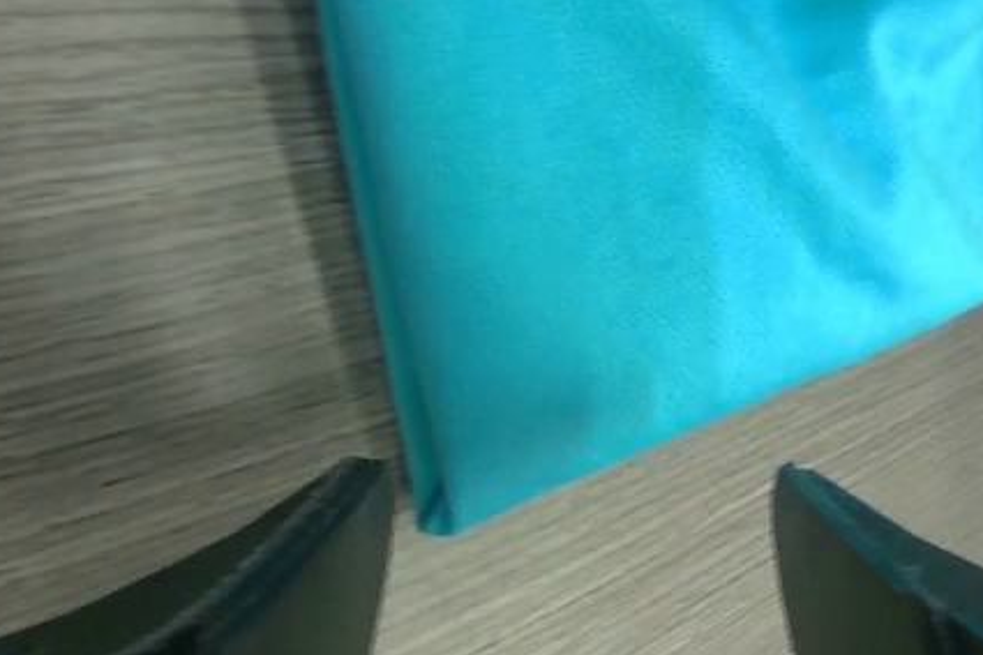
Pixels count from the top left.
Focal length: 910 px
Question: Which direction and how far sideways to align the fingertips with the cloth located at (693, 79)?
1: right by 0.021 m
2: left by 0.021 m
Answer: 1

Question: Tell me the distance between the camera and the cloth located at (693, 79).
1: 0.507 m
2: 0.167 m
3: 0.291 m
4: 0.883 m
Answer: 2

